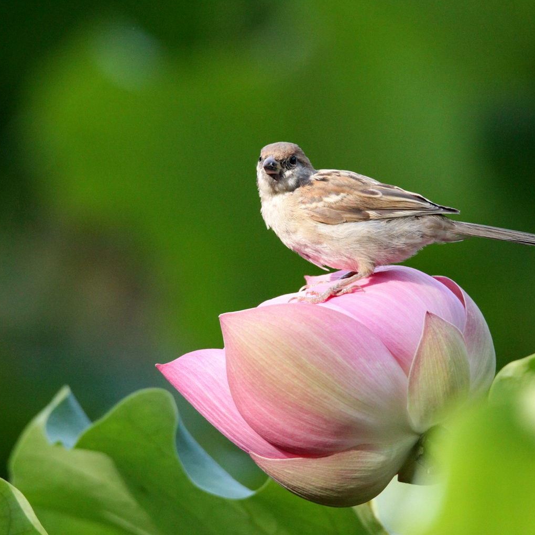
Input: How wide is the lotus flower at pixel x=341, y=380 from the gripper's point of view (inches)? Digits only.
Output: 4.3
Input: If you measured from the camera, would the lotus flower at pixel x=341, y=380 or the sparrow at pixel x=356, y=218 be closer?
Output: lotus flower
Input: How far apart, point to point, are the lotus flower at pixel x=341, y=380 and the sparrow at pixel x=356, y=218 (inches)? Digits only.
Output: 4.4
